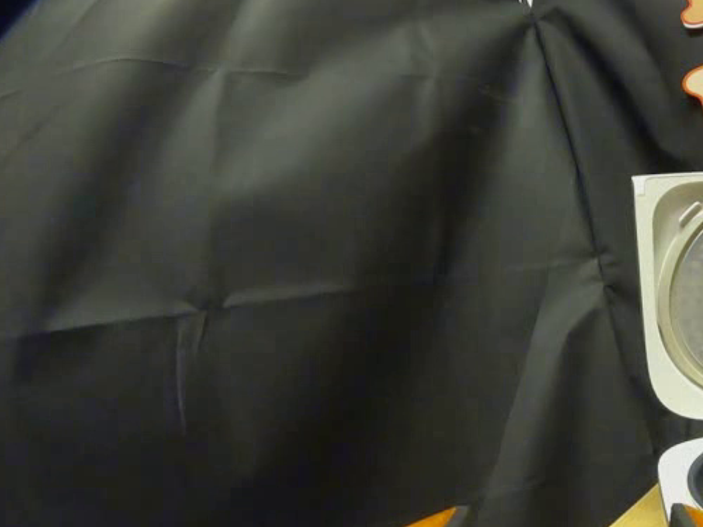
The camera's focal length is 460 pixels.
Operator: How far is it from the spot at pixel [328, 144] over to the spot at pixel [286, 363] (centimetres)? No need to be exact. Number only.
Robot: 34
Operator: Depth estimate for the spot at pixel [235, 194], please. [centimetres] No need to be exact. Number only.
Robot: 59
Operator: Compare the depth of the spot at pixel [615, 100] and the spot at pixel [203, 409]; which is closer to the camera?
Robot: spot at pixel [203, 409]
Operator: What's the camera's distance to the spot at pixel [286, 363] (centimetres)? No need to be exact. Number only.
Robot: 57
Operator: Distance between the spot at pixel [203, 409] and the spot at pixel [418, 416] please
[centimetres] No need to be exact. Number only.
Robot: 30
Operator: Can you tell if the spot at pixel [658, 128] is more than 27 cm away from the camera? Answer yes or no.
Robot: Yes.
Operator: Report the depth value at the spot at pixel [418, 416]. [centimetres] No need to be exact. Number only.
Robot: 61
